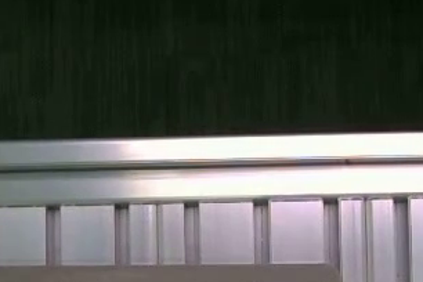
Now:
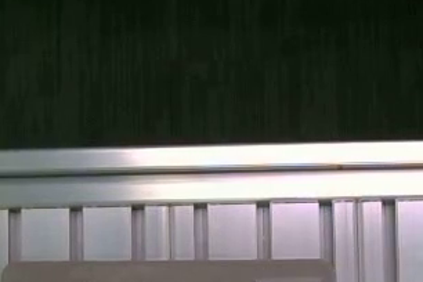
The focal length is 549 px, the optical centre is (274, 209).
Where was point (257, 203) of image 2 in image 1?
[255, 202]
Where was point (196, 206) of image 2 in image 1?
[187, 205]
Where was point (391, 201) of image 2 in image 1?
[404, 198]
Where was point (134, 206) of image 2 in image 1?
[118, 205]
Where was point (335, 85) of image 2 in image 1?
[336, 81]
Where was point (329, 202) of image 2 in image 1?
[335, 200]
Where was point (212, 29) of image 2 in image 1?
[209, 24]
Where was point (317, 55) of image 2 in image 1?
[317, 51]
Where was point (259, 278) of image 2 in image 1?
out of view
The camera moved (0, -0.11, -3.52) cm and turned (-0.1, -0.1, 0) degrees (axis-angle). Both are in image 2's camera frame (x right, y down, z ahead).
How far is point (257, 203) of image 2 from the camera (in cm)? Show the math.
Same point in image 1: (255, 202)
Lens distortion: small
With the camera's turn undone = (255, 202) rotated by (0.1, 0.1, 0) degrees = (256, 201)
Parallax in y = 201 - 203 = -2 px, too small to triangulate
Estimated depth ≈ 34.8 cm
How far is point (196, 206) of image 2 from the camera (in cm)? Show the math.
Same point in image 1: (187, 205)
Lens distortion: small
With the camera's turn undone = (187, 205) rotated by (0.1, 0.1, 0) degrees = (188, 204)
Parallax in x = 188 - 196 = -8 px, too small to triangulate
Estimated depth ≈ 34.7 cm
